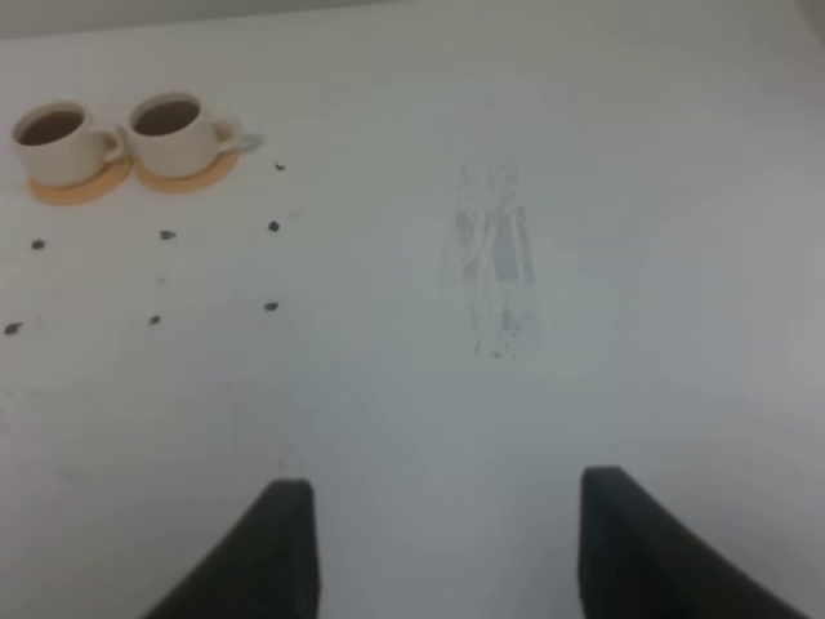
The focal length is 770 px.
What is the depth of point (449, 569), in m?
0.357
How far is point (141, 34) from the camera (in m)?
0.703
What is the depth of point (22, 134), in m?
0.543
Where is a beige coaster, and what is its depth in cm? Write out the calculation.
Pixel: (67, 196)
Edges: (34, 196), (128, 175)
Size in pixels = √((128 − 34)² + (196 − 175)²) = 96 px
Real size ≈ 6.6 cm
Distance from the camera = focal length × real size / size in pixels = 770 × 6.6 / 96 = 52.9 cm
